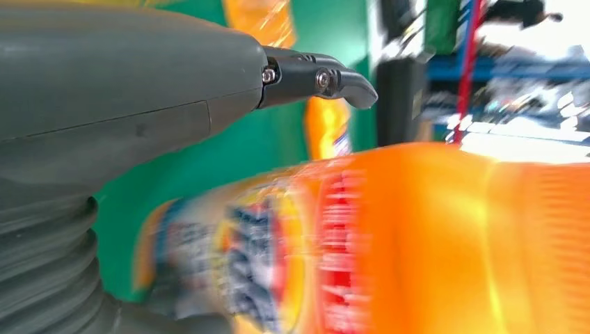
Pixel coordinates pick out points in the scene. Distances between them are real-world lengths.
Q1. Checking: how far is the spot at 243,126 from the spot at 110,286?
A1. 249 millimetres

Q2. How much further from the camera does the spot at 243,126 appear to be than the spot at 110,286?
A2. 129 millimetres

